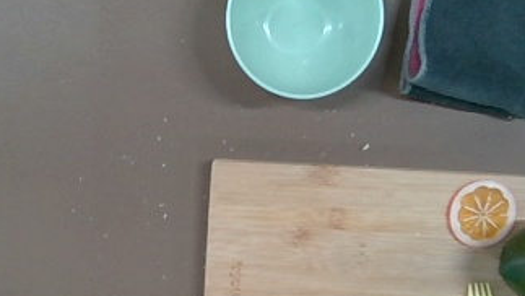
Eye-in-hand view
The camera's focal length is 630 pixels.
0.03 meters wide hole, the orange slice pass or not
(A) Yes (B) No
(B)

In this picture, how far from the camera is the cutting board at [338, 270]?
(A) 1.15 meters (B) 0.55 meters
(B)

What's the depth to the orange slice?
(A) 0.28 meters (B) 1.02 meters (C) 0.53 meters (D) 1.94 meters
(C)

From this vantage point, how far off is the green bowl at [306, 4]?
(A) 0.90 meters (B) 1.59 meters (C) 0.51 meters (D) 0.29 meters
(C)

